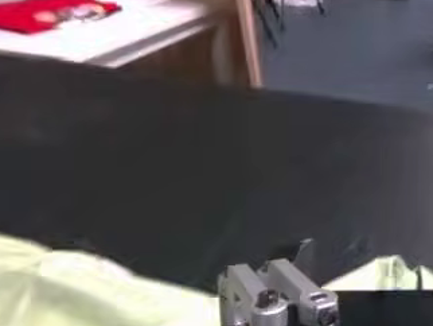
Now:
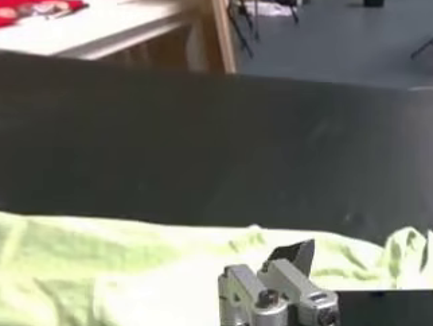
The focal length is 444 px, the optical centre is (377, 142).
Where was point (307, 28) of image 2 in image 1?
[332, 21]
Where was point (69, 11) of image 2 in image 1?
[103, 14]
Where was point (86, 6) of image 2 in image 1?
[119, 8]
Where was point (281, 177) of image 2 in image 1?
[294, 201]
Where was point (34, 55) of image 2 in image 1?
[72, 63]
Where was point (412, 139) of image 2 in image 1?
[419, 164]
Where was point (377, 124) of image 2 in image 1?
[387, 147]
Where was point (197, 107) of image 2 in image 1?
[219, 123]
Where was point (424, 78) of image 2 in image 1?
out of view
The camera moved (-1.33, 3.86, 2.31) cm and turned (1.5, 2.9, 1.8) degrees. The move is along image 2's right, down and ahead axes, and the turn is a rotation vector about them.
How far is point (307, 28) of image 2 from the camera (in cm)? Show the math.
In image 1: (332, 21)
Lens distortion: small
Corrected for the turn = (332, 21) rotated by (-1.5, -2.9, -1.8) degrees = (306, 34)
Shift in y = 34 − 28 = 6 px, too small to triangulate
Depth by eye ≈ 411.1 cm
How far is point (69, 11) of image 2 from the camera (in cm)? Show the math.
In image 1: (103, 14)
Lens distortion: too large to triangulate
Depth by eye ≈ 94.0 cm
